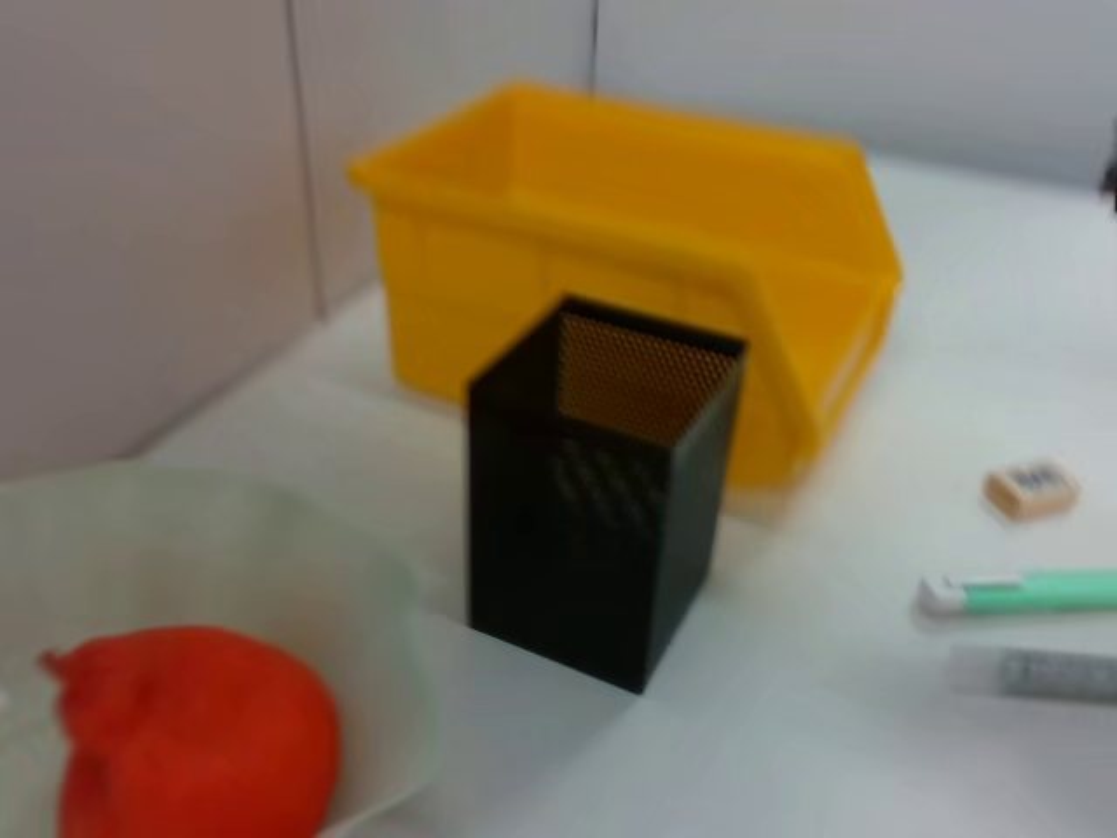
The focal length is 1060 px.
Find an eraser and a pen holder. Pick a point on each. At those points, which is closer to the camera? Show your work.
Eraser: at (1034, 489), depth ≈ 45.2 cm
Pen holder: at (615, 461), depth ≈ 32.1 cm
Comparison: 32.1 < 45.2
Closer to the camera: pen holder
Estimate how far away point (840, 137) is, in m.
0.838
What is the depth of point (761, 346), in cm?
40.1
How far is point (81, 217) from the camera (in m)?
0.410
